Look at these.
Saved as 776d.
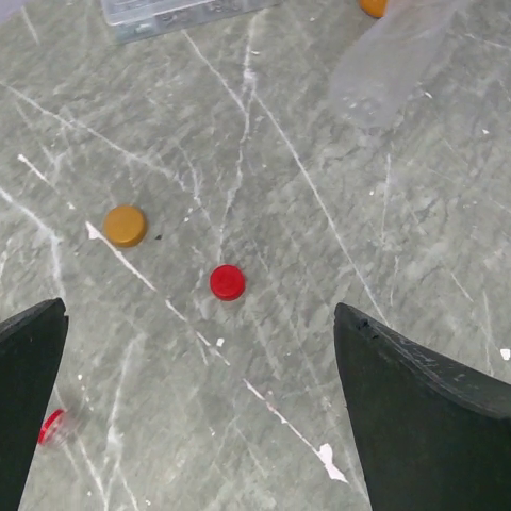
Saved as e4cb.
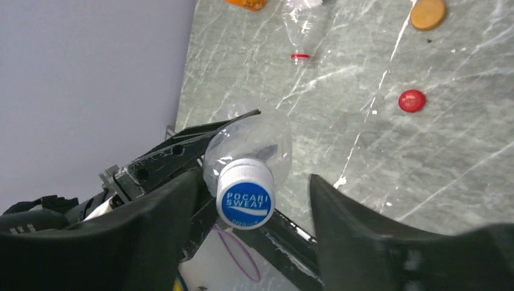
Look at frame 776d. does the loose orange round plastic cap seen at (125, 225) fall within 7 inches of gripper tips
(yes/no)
no
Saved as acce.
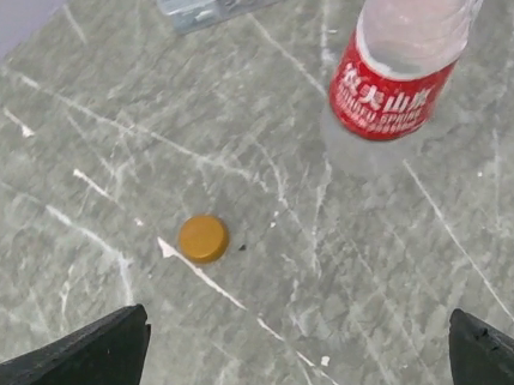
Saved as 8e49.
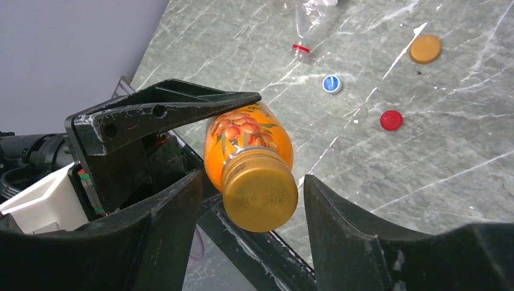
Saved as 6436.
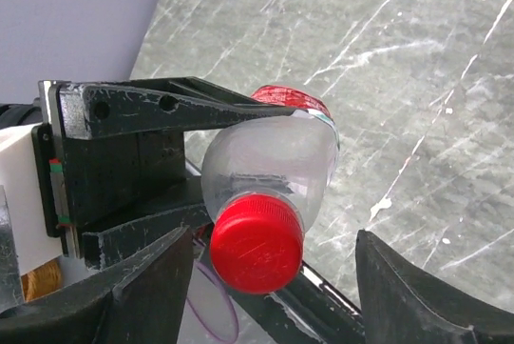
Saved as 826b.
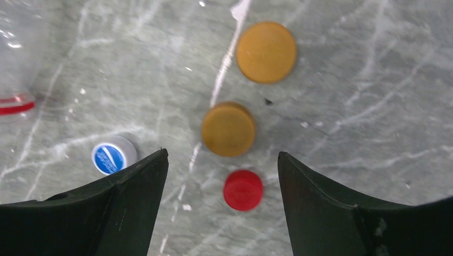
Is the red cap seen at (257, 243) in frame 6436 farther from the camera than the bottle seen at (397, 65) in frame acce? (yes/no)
no
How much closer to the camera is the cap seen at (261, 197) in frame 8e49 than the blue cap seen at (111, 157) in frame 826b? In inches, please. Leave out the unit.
1.7
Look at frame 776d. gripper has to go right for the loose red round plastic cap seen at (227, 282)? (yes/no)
yes
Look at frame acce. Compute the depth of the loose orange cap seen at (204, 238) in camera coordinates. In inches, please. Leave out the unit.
16.8
